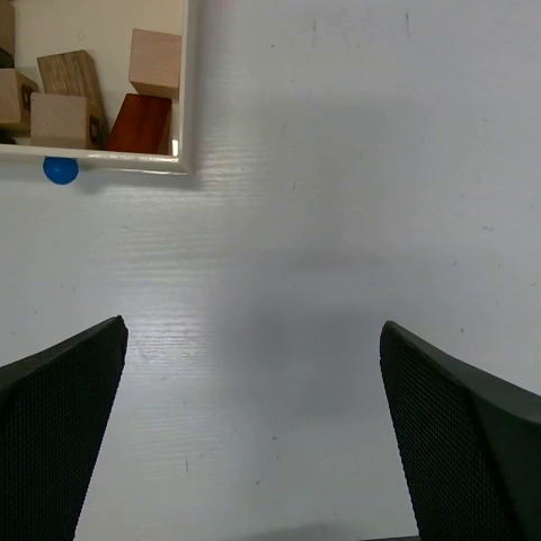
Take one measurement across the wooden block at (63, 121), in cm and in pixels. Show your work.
Actual span ≈ 3.6 cm
Edges: (32, 120), (99, 123)
Span in pixels = sqrt((99 - 32)^2 + (123 - 120)^2) = 67 px
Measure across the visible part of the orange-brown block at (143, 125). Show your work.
Actual span ≈ 2.8 cm
Edges: (118, 117), (162, 132)
Span in pixels = sqrt((162 - 118)^2 + (132 - 117)^2) = 46 px
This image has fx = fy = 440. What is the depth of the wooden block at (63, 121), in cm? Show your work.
Depth = focal length * actual span / span in pixels = 440 * 3.6 / 67 = 23.6 cm
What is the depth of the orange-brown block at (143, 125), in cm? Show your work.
Depth = focal length * actual span / span in pixels = 440 * 2.8 / 46 = 26.8 cm
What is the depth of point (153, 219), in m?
0.300
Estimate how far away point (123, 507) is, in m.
0.322
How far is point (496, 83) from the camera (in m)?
0.307
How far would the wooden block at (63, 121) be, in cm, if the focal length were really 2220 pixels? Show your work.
Depth = focal length * actual span / span in pixels = 2220 * 3.6 / 67 = 119.3 cm
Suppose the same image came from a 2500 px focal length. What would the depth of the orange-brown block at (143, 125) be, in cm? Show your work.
Depth = focal length * actual span / span in pixels = 2500 * 2.8 / 46 = 152.2 cm
